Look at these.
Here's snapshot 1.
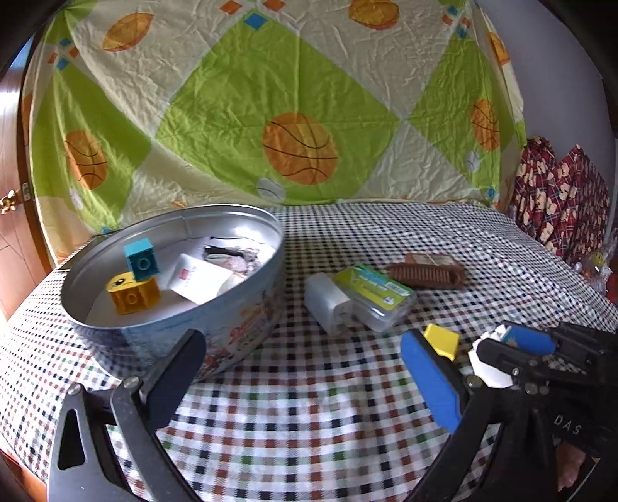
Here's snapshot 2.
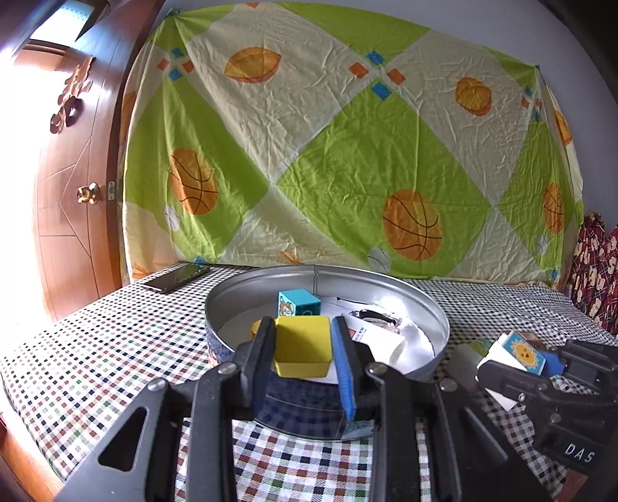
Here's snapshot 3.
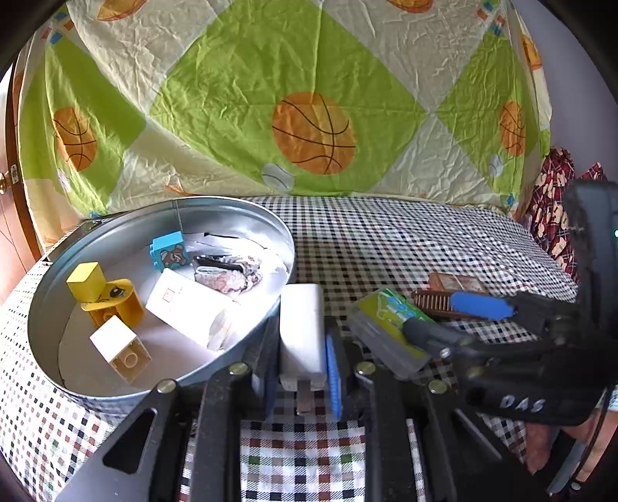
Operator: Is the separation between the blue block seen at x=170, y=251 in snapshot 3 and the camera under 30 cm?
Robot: Yep
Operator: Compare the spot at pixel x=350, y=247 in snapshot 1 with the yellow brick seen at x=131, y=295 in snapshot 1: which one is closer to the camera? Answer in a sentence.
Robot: That would be the yellow brick seen at x=131, y=295 in snapshot 1.
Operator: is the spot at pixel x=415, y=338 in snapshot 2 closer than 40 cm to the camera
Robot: Yep
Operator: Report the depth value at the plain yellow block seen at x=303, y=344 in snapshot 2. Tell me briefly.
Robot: Estimated at 11.8 cm.
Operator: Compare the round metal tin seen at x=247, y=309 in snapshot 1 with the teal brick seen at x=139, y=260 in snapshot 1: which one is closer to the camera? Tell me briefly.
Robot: the round metal tin
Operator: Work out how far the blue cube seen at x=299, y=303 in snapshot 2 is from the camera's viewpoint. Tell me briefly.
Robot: 23.0 cm, roughly.
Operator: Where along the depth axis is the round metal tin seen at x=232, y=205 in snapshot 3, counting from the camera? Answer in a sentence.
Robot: I'd estimate 26.2 cm.
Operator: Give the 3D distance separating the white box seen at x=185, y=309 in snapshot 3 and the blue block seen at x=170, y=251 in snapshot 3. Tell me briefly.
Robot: About 10.9 cm apart.
